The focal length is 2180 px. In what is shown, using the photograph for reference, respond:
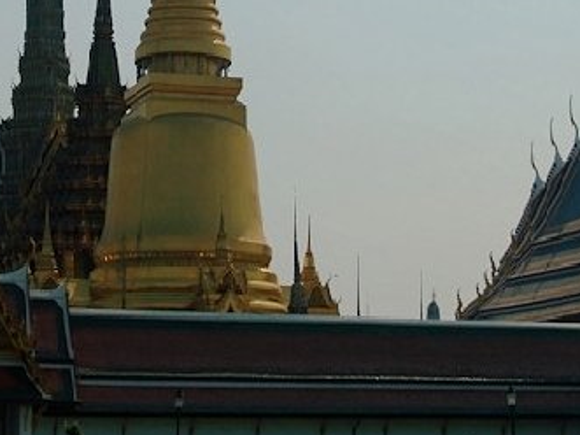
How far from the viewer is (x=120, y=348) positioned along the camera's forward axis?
185 ft

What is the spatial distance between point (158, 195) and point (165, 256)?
2.77 m

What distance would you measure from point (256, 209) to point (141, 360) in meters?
21.9

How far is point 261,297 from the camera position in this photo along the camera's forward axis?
75.1 meters

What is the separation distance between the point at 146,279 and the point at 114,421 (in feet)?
65.0

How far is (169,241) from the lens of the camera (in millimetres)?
75759

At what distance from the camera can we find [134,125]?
258ft

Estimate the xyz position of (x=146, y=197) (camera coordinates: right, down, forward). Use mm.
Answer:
(-5081, -716, 77217)

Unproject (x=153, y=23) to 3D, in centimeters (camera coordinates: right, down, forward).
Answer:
(-491, -695, 7812)

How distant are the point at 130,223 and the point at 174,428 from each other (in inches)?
883

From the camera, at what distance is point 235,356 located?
5779 centimetres

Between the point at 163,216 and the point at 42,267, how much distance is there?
5377 mm

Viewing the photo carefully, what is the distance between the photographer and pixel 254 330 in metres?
58.8

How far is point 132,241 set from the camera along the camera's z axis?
251 ft

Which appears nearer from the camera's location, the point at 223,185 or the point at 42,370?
the point at 42,370

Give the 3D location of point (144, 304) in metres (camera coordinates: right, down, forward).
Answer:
(-4.94, 2.94, 74.31)

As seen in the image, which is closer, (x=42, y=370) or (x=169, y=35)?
(x=42, y=370)

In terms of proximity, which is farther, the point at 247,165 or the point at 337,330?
the point at 247,165

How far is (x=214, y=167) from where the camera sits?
3040 inches

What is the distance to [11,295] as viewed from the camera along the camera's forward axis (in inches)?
2149

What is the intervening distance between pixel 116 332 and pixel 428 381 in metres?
8.49
